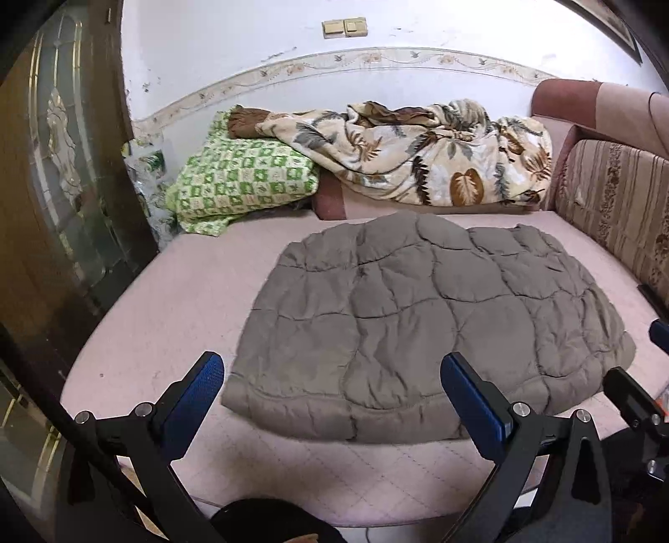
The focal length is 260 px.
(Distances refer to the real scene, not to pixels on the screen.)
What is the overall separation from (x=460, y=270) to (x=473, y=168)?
56.1cm

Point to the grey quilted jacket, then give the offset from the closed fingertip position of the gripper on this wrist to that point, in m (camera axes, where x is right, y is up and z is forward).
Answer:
(422, 330), offset (0.083, -0.013, 0.095)

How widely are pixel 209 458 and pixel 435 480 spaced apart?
252mm

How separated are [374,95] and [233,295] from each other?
2.898ft

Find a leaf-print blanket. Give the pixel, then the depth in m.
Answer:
(422, 155), 0.669 m

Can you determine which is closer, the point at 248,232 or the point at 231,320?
the point at 231,320

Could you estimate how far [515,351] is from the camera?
0.191 meters

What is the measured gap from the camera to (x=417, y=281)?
270 mm

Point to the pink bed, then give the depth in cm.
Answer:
(175, 293), 52.0 cm

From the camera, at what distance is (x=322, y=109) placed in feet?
2.788

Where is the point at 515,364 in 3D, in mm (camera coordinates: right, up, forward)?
(167, -79, 184)

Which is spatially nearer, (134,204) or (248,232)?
(248,232)

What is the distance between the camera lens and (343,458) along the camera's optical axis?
22.1cm

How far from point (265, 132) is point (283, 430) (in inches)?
30.27

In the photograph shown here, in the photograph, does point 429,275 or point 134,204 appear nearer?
point 429,275

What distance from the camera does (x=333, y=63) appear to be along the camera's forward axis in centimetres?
73.7

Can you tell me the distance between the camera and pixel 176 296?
51.0 centimetres

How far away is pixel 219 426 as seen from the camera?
25.7 centimetres

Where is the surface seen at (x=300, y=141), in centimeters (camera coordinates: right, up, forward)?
(-9.3, 38.6, 64.8)

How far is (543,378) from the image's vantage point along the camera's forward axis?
0.172 metres

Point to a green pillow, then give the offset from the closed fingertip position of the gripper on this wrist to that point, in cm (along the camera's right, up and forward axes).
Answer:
(242, 184), offset (-25.9, 30.5, 54.1)
